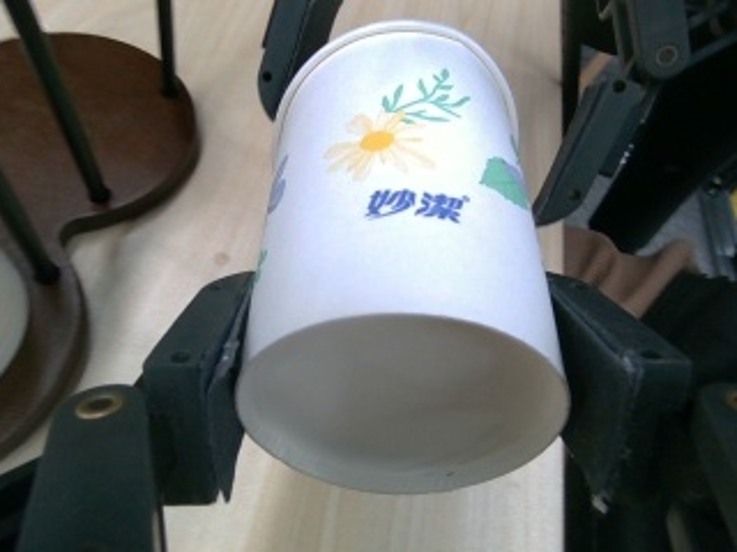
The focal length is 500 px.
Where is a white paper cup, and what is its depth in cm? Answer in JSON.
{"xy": [404, 396], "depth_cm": 7.3}
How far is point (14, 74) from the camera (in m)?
0.21
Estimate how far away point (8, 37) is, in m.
0.22
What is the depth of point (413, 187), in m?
0.07
